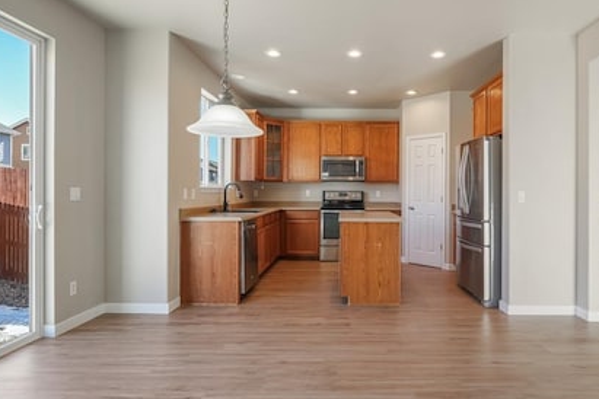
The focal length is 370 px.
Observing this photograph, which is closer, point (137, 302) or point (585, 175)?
point (585, 175)

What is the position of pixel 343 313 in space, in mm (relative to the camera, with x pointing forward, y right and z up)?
(3719, 468, -1141)

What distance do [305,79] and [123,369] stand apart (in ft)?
13.1

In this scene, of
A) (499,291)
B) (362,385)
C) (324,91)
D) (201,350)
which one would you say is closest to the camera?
(362,385)

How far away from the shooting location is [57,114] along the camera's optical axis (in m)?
3.41

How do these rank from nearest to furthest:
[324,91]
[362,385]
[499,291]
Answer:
[362,385] → [499,291] → [324,91]

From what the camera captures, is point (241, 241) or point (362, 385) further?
point (241, 241)

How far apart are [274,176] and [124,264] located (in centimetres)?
341

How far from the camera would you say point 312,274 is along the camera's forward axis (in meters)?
5.48

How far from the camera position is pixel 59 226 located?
137 inches

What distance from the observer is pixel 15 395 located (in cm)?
251

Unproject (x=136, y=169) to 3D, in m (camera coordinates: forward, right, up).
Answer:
(3.95, -1.57, 0.31)

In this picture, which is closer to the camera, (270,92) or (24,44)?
(24,44)

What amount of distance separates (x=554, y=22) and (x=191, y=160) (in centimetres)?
401

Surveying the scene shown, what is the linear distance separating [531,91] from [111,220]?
4396mm

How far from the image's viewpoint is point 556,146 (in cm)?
336

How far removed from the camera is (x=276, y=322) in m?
3.55

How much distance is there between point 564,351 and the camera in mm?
2591

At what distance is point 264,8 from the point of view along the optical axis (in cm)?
316

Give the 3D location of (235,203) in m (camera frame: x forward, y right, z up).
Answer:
(6.11, -0.96, -0.05)

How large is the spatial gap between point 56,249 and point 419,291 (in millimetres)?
3657

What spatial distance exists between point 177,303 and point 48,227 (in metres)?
1.36

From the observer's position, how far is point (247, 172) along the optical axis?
6.43 meters
